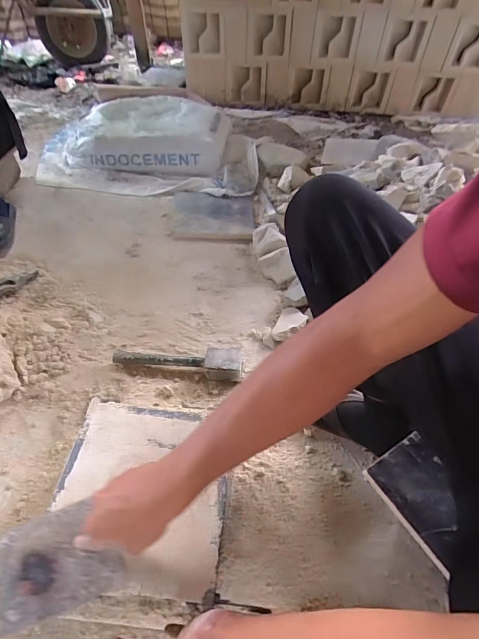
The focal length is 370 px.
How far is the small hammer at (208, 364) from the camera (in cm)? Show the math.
Opposite edges: (112, 360), (243, 365)
True span across the view ≈ 26.9 cm
Span in the image = √((243 - 112)² + (365 - 360)²) = 131 px
Depth = focal length · true span / span in the image = 370 · 26.9 / 131 = 76.0 cm
